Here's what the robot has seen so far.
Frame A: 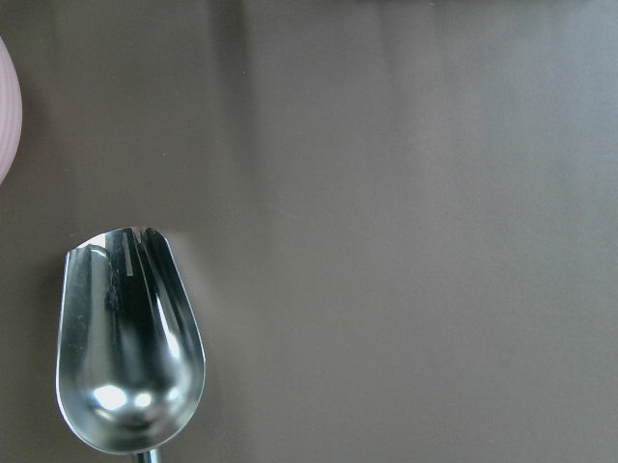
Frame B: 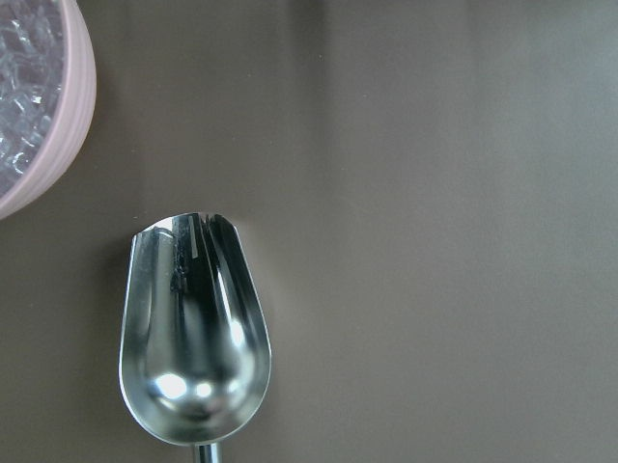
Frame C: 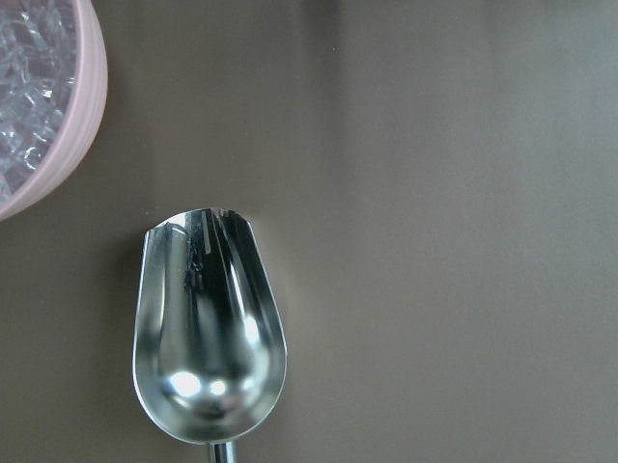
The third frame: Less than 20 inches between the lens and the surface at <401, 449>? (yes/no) yes
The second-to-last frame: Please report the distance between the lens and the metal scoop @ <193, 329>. 11.5 inches
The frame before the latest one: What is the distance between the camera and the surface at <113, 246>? 12.5 inches
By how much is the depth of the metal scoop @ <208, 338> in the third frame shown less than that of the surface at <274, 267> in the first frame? 1.7 inches
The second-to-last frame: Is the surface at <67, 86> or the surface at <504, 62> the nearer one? the surface at <67, 86>
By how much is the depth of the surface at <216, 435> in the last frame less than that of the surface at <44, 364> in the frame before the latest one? 1.9 inches
